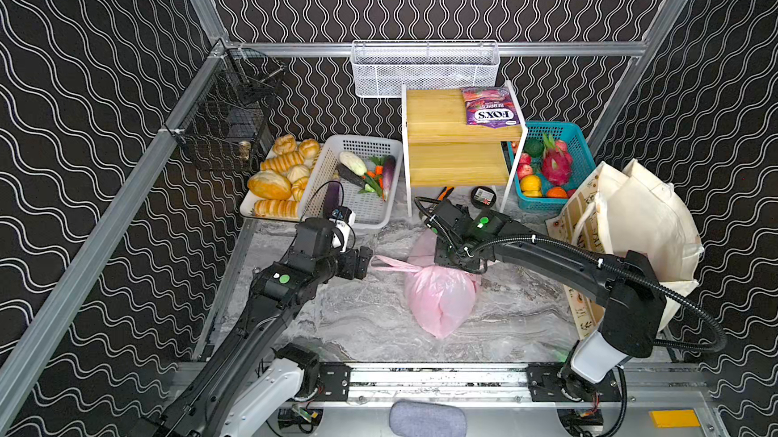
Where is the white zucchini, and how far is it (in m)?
(352, 161), 1.093 m
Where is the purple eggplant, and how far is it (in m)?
(389, 170), 1.077 m
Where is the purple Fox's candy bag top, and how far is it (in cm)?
(494, 108), 81.7 cm
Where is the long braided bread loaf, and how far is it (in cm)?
(275, 209), 103.2 cm
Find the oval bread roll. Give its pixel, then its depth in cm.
(265, 184), 105.6 cm
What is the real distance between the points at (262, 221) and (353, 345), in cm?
47.8
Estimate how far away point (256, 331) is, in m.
0.475
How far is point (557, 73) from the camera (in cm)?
103.9
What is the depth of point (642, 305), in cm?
43.5
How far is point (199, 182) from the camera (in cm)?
85.6
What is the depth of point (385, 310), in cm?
86.8
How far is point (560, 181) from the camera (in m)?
1.077
